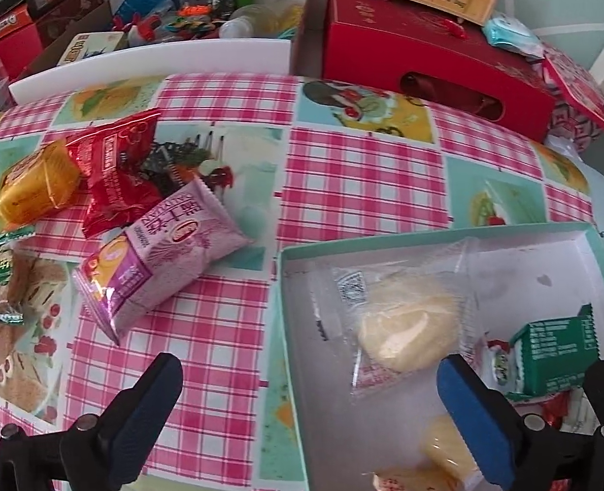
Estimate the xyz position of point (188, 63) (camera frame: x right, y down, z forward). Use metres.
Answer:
(-0.119, -0.192, 0.271)

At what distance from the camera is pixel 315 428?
14.8 centimetres

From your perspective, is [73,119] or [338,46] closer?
[73,119]

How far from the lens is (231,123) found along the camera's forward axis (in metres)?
0.234

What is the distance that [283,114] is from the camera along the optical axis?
0.240m

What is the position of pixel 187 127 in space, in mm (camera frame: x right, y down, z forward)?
(-94, -97, 230)

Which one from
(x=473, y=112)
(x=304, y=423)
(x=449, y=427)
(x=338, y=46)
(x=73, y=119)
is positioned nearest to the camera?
(x=449, y=427)

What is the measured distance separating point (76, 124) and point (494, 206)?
390 millimetres

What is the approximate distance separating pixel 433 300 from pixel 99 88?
36.0 centimetres

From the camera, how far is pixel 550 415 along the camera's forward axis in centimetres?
13.9

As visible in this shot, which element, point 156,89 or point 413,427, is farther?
point 156,89

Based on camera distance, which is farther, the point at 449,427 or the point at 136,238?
the point at 136,238

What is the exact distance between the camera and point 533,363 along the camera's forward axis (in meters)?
0.118

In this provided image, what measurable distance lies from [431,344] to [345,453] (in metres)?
0.079

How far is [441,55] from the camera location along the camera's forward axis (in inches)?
11.72

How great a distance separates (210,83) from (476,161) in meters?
0.249

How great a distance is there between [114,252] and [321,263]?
0.395ft

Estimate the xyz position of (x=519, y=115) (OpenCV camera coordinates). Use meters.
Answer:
(0.301, -0.190, 0.330)

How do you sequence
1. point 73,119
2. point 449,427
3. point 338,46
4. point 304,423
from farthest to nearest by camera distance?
point 338,46 > point 73,119 > point 304,423 > point 449,427

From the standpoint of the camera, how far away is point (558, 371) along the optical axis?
0.116 m

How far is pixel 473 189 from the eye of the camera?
23.0 centimetres

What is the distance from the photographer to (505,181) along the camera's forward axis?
235 millimetres

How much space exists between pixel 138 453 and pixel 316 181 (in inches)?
7.76
